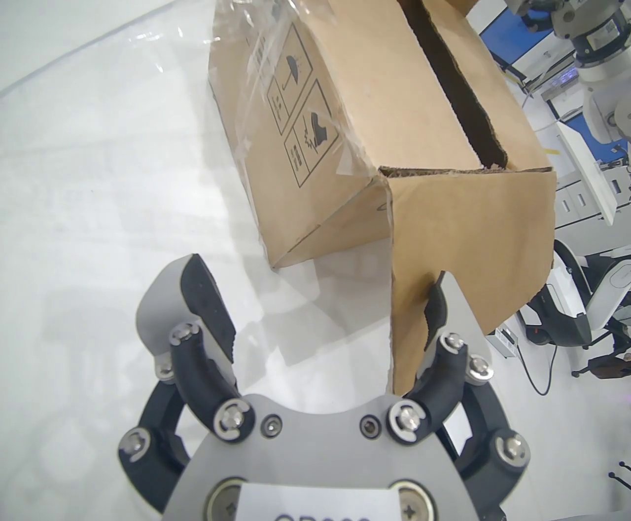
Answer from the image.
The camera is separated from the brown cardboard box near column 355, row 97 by 110 mm.
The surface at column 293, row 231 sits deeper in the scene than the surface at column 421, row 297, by 56 mm.
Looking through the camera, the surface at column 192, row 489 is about 47 mm away.
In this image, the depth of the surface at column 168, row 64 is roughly 238 mm.
